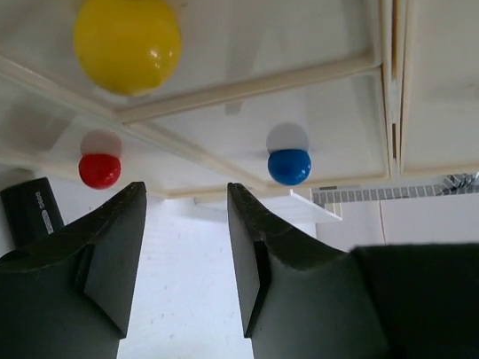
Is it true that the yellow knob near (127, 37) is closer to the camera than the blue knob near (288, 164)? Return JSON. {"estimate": "yes"}
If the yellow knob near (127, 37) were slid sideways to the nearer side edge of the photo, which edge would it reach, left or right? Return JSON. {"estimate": "left"}
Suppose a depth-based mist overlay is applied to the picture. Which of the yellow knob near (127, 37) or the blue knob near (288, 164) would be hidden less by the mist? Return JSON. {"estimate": "the yellow knob"}
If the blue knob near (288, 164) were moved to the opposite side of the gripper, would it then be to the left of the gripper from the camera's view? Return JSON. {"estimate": "yes"}
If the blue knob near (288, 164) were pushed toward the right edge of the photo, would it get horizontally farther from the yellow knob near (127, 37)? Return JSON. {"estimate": "yes"}
